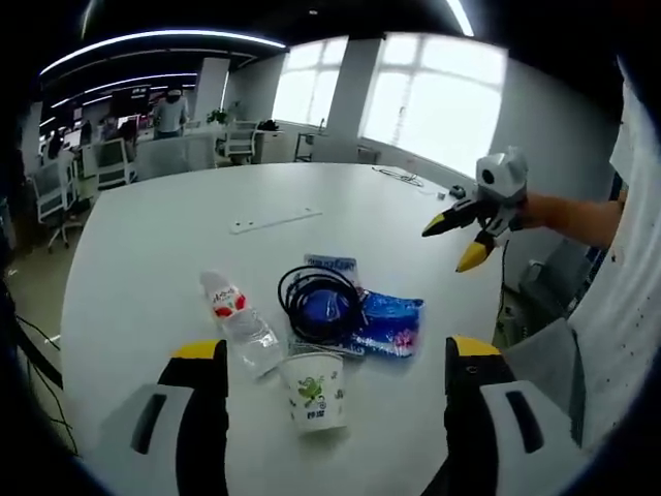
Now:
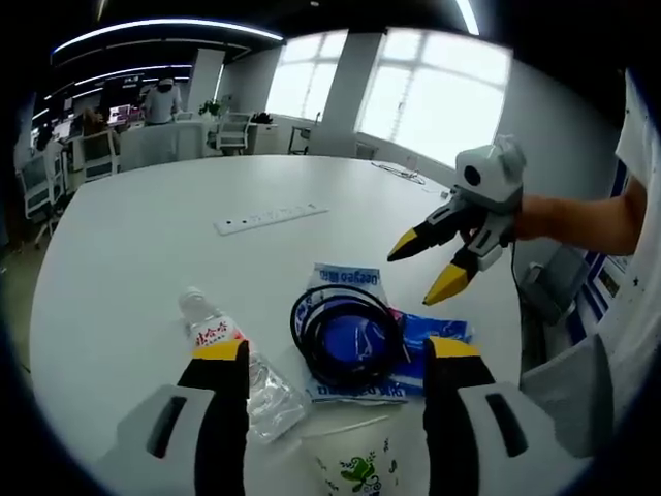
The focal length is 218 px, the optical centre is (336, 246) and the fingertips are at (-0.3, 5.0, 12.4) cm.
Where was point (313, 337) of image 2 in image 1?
[296, 303]
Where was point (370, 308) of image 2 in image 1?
[340, 285]
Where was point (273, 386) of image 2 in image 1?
[265, 336]
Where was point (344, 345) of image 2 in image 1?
[318, 310]
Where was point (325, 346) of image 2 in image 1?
[304, 310]
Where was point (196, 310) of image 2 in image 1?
[213, 281]
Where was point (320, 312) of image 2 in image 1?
[303, 286]
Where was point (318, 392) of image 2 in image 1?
[296, 341]
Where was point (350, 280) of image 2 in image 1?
[331, 267]
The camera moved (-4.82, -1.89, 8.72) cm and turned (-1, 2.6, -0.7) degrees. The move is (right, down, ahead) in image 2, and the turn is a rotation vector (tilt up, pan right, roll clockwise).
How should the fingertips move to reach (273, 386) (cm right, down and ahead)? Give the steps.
In image 1: (265, 336)
Lens distortion: too large to triangulate
Depth ≈ 14.8 cm
Right of the camera ≈ -5.3 cm
Down from the camera ≈ 11.7 cm
From the fingertips = (right, down, depth) - fingertips = (-5.3, 11.7, 14.8) - (-0.3, 5.0, 12.4) = (-5.0, 6.7, 2.4) cm
Between the fingers? no
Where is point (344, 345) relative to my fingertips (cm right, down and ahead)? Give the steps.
In image 1: (318, 310)
Lens distortion: too large to triangulate
Depth ≈ 21.8 cm
Right of the camera ≈ 0.8 cm
Down from the camera ≈ 10.8 cm
From the fingertips = (right, down, depth) - fingertips = (0.8, 10.8, 21.8) - (-0.3, 5.0, 12.4) = (1.1, 5.8, 9.4) cm
Between the fingers? no
